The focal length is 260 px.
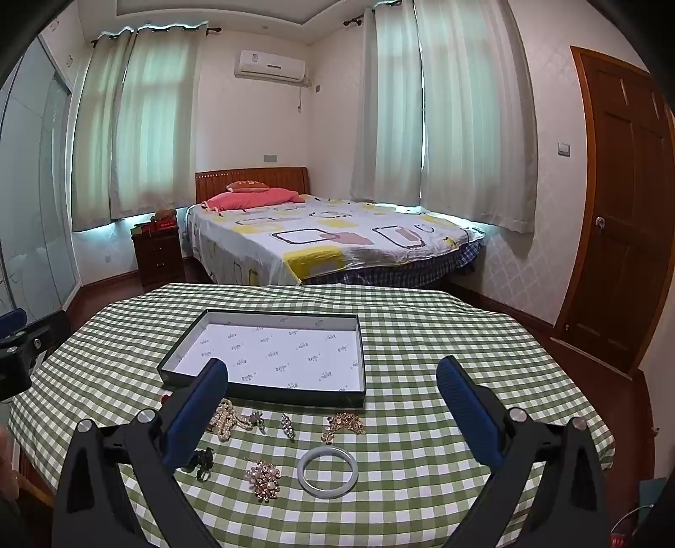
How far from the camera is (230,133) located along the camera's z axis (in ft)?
7.527

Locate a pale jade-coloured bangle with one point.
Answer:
[327,472]

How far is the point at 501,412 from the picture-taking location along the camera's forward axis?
6.6 cm

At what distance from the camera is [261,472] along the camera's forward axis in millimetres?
232

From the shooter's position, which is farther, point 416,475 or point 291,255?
point 291,255

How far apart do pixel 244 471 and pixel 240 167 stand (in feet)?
9.569

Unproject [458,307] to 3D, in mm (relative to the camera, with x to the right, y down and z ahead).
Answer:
(362, 51, 661)

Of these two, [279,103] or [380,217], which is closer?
[380,217]

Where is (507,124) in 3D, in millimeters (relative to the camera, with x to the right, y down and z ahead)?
(1119, -1039, 1076)

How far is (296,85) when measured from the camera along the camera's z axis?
2461 mm

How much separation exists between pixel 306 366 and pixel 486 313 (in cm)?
50.4

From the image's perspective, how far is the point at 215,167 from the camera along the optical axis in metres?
2.345

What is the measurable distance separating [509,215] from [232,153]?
2665mm

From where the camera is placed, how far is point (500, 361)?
0.416m

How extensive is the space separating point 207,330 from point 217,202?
1989mm

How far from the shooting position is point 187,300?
2.088 ft

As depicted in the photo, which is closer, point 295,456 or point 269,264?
point 295,456

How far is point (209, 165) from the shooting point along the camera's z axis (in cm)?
228.8
